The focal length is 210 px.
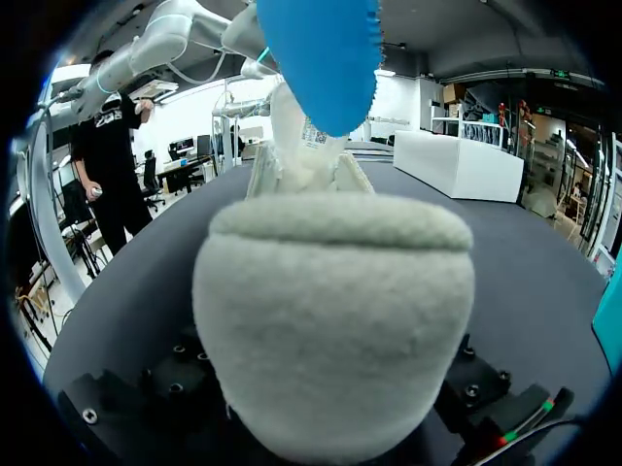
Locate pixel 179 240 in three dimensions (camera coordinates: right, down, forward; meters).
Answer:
(-0.225, 0.002, 0.256)

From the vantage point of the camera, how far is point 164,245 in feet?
0.80

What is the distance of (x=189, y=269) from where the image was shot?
0.644 feet

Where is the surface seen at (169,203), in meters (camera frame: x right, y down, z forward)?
(-2.957, -0.677, 3.008)

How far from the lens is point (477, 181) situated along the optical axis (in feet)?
1.24

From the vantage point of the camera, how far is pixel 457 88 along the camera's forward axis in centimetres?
278.6

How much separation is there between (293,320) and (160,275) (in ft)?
0.80

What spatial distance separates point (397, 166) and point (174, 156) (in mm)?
4429

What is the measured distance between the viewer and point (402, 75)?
10.710 ft

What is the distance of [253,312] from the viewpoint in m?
0.04

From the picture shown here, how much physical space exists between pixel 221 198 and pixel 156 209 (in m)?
3.60

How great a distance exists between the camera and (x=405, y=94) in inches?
137.23

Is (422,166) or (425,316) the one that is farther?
(422,166)

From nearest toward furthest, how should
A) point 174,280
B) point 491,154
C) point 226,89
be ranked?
point 174,280 < point 491,154 < point 226,89

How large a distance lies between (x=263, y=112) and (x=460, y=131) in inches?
140.77

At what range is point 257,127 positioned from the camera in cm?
360.8

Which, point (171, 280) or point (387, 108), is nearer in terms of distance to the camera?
point (171, 280)
